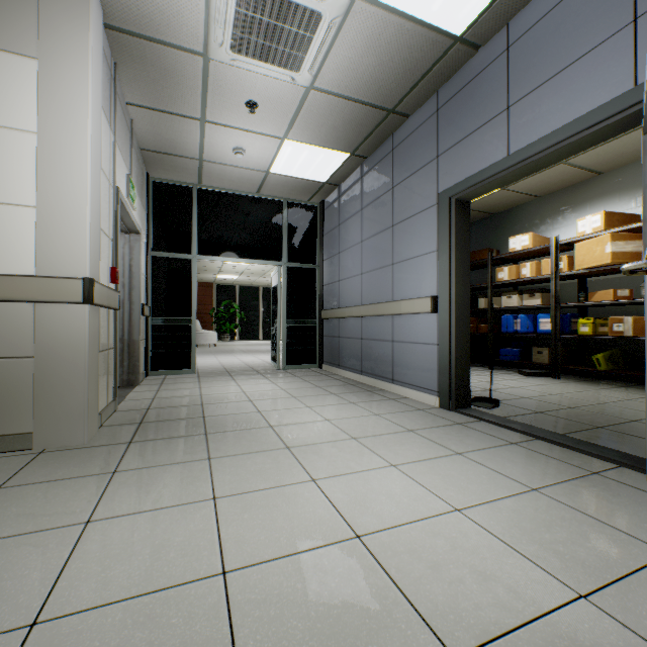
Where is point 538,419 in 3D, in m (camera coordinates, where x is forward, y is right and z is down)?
(2.89, 1.92, 0.85)

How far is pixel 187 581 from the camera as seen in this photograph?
3.39 ft

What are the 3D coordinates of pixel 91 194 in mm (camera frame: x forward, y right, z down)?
(2291, -1643, -913)

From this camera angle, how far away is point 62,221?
86.6 inches

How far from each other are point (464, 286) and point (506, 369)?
4040 mm

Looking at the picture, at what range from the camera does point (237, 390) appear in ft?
13.5

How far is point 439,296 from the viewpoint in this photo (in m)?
3.29

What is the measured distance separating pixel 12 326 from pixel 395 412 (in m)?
3.01

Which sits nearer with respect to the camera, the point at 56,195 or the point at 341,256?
the point at 56,195

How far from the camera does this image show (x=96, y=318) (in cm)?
244

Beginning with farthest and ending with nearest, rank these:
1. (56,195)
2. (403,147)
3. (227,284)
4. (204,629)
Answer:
(227,284), (403,147), (56,195), (204,629)

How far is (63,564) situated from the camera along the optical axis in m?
1.11

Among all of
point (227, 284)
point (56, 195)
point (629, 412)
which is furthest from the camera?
point (227, 284)

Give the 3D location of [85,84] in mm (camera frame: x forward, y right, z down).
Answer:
(2256, -1660, -1667)

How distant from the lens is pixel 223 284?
60.2 feet

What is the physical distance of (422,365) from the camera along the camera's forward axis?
3.58 metres

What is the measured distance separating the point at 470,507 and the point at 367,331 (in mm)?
3316

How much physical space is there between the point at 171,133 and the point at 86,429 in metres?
3.71

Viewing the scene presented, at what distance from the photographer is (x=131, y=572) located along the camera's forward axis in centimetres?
107

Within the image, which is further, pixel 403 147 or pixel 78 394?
pixel 403 147

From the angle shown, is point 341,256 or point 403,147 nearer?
point 403,147

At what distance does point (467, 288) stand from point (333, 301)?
9.65 feet

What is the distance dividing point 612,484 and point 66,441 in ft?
10.8
